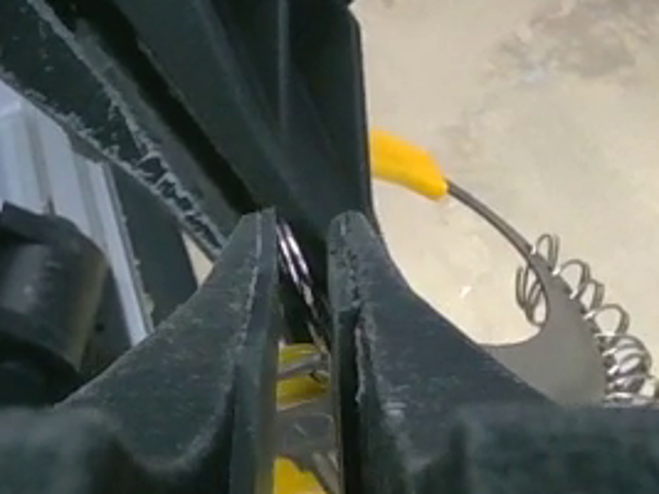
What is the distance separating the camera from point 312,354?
0.543 feet

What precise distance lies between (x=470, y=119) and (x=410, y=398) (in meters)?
0.57

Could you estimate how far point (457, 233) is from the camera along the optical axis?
0.59 m

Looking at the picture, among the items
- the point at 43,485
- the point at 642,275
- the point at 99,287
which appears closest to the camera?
the point at 43,485

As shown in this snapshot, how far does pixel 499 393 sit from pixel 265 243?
0.05m

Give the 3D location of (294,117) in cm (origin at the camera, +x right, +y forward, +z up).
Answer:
(-0.6, 17.4, 2.4)

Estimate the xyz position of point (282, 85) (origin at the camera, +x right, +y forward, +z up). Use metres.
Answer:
(-0.008, 0.172, 0.029)

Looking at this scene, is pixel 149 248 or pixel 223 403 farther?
pixel 149 248

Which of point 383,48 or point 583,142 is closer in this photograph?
point 583,142

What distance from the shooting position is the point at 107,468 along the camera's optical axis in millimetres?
39

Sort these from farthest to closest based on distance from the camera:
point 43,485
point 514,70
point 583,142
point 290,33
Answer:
point 514,70, point 583,142, point 290,33, point 43,485

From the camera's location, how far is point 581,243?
56.0 cm

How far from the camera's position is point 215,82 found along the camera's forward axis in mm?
157

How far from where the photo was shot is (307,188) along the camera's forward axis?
16.1 cm

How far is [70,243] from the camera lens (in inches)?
18.71

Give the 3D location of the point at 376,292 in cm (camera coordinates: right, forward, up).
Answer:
(0.5, 10.8, -0.5)

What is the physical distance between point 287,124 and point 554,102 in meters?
0.49

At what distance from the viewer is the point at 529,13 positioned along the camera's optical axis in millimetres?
683

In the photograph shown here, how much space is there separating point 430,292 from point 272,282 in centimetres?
45.9

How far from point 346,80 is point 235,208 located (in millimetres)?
45

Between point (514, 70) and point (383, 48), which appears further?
point (383, 48)

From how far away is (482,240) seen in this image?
0.58m

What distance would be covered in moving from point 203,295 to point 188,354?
0.02 metres
